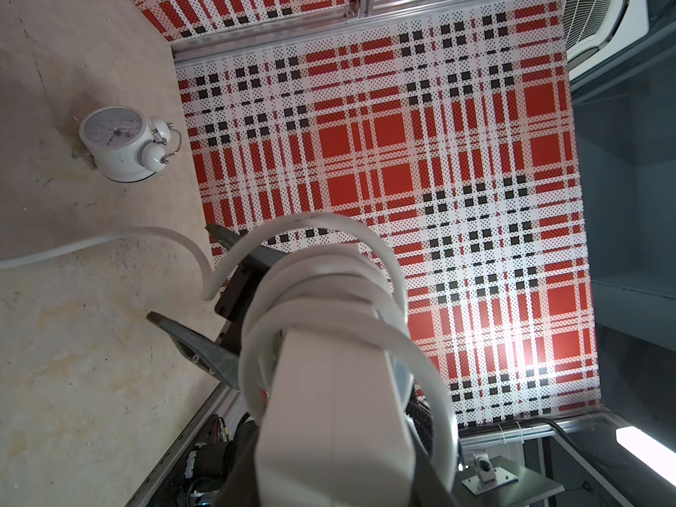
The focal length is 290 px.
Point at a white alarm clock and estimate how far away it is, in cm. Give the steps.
Position in the image: (125, 140)
Opposite edges: (115, 180), (138, 111)
Apparent span = √((138 − 115)² + (180 − 111)²) = 73 px
True span ≈ 8.8 cm
Distance = focal length × true span / apparent span = 290 × 8.8 / 73 = 35.0 cm
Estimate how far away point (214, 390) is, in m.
0.61
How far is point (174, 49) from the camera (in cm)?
70.1
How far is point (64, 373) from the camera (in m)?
0.31
